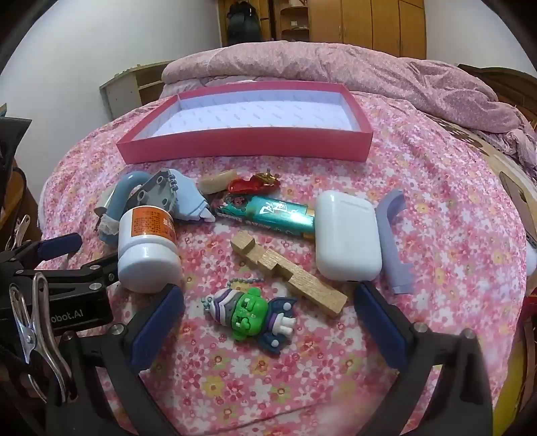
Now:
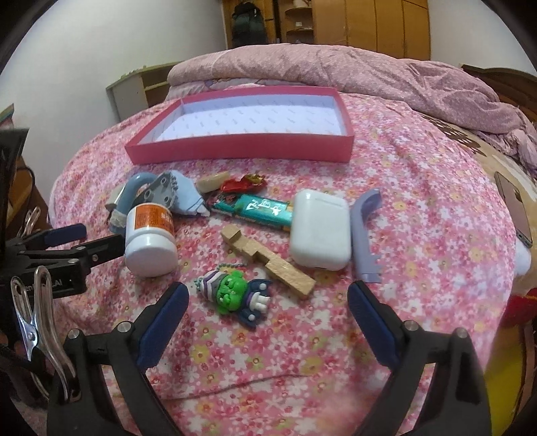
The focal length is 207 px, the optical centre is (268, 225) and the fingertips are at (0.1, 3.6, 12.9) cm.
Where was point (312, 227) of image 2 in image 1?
[340, 233]
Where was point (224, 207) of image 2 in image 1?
[233, 210]
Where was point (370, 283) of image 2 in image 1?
[402, 294]
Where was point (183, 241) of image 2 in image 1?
[184, 252]
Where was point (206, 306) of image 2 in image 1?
[217, 330]
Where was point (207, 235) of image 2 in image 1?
[214, 244]
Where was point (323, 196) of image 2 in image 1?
[348, 197]
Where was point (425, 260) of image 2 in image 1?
[451, 266]
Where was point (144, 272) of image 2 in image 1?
[140, 289]
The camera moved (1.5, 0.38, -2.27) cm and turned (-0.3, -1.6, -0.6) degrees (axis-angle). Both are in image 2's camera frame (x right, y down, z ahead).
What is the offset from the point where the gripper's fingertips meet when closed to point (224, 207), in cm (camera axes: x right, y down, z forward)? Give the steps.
In image 1: (233, 210)
Lens distortion: small
With the camera's turn undone = (233, 210) rotated by (0.3, 1.6, 0.6) degrees = (239, 209)
Parallax in x = 239 - 224 = 15 px
Pixels from centre = 239 - 268 = -29 px
Depth = (focal length · move right - pixels from centre · move ahead) / parallax = (207 · 1.5 - (-29) · (-2.27)) / 15 = (310.5 - 65.83) / 15 = 244.67 / 15 = 16.3 cm
Right of the camera = (x - centre x) · depth / focal length = (224 - 268) · 16.3 / 207 = -3.5 cm
Down from the camera = (y - centre y) · depth / focal length = (207 - 225) · 16.3 / 207 = -1.4 cm
From the fingertips = (right, down, depth) - fingertips = (-3.5, -1.4, 16.3) - (0.1, 3.6, 12.9) = (-3.6, -5.0, 3.4) cm
Would closing now pinch that exact spot? no
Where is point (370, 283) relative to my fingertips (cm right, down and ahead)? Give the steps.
In image 1: (402, 294)
Lens distortion: too large to triangulate
Depth ≈ 11.9 cm
Right of the camera ≈ 6.6 cm
Down from the camera ≈ 3.8 cm
From the fingertips = (right, down, depth) - fingertips = (6.6, 3.8, 11.9) - (0.1, 3.6, 12.9) = (6.5, 0.2, -1.0) cm
Would closing now pinch that exact spot? no
